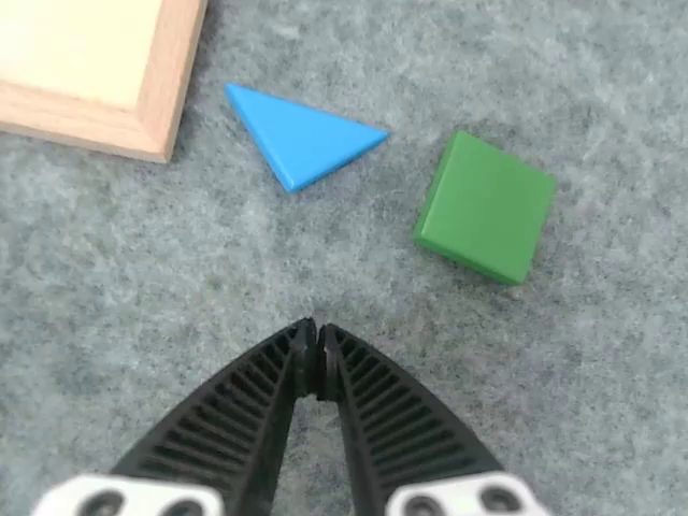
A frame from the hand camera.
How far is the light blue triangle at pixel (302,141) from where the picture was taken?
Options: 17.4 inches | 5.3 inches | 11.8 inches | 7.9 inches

5.3 inches

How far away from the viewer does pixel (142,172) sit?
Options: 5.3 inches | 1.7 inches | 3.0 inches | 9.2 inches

5.3 inches

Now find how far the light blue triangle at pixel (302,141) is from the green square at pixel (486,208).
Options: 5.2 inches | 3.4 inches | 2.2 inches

2.2 inches

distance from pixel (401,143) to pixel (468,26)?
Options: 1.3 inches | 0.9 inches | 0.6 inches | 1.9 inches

1.9 inches

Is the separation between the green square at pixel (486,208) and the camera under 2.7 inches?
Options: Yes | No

No

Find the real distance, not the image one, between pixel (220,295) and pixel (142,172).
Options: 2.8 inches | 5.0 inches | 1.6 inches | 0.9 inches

1.6 inches

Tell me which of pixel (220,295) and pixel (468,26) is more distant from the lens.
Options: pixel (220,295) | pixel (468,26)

pixel (468,26)

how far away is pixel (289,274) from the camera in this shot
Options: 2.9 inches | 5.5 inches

5.5 inches

